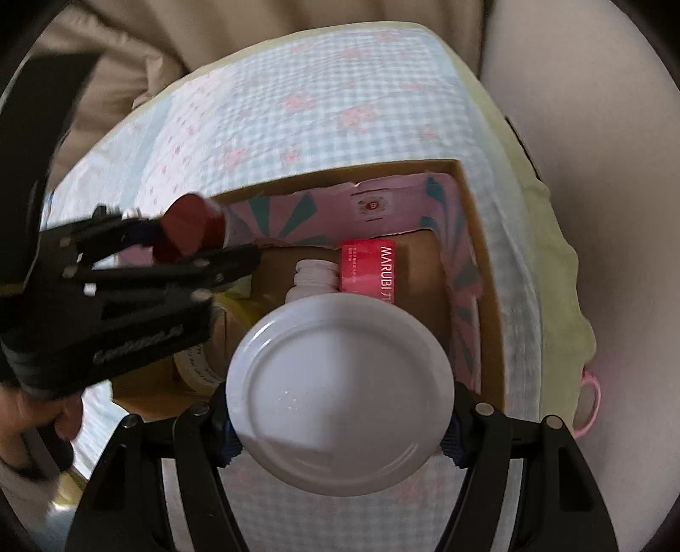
> How far does the spot at x=239, y=140 lie from the point of view of this shot?
1. 3.7 cm 2. 30.4 cm 3. 15.1 cm 4. 7.5 cm
2
> What's the as-the-crow-flies distance from the spot at x=483, y=235 to the spot at x=420, y=462?
1. 11.7 cm 2. 5.7 cm
1
> What's the camera depth reading for the spot at x=257, y=187?
1. 16.5 cm 2. 7.9 cm
1
> Looking at this photo, is the spot at x=483, y=235 or the spot at x=377, y=340 farther from where the picture was taken?
1. the spot at x=377, y=340 2. the spot at x=483, y=235
2
> Determine whether the spot at x=369, y=346 is located at a distance greater than 19 cm from the camera.
1. Yes 2. No
2
> Roughly how far is the spot at x=239, y=140 from the spot at x=377, y=340 in the actual scene?
1. 34.7 cm 2. 73.4 cm
1
> Please verify whether the lens is less than 3 cm from the spot at x=395, y=424.
1. Yes 2. No
2
